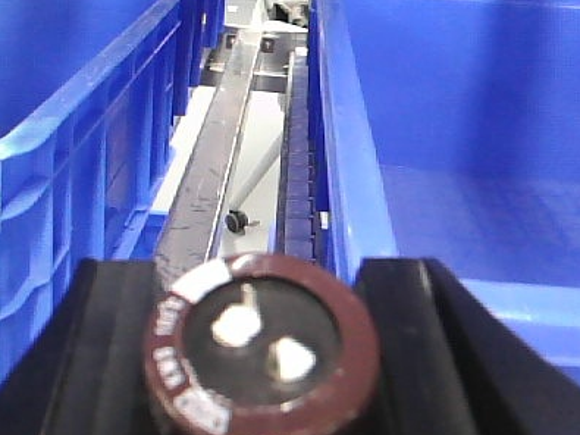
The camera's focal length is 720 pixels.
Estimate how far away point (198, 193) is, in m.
0.58
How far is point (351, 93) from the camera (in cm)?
37.1
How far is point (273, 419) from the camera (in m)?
0.08
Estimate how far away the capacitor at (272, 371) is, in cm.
8.3
